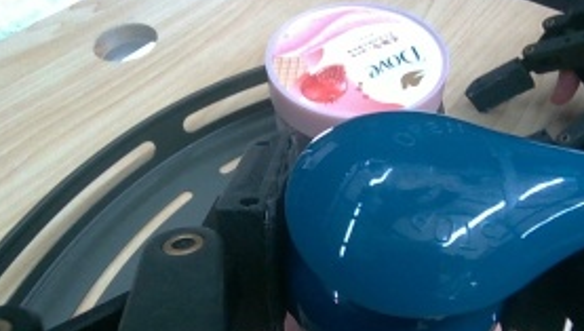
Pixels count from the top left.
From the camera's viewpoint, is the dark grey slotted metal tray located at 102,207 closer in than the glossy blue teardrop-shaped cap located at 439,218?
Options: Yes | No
No
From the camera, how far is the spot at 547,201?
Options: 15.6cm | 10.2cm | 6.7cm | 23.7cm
6.7cm
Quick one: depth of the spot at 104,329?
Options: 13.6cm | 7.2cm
7.2cm
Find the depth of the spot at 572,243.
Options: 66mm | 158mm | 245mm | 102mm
66mm
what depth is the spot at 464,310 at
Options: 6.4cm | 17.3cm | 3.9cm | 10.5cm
6.4cm
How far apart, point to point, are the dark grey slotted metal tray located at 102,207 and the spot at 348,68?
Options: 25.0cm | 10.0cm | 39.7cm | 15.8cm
15.8cm
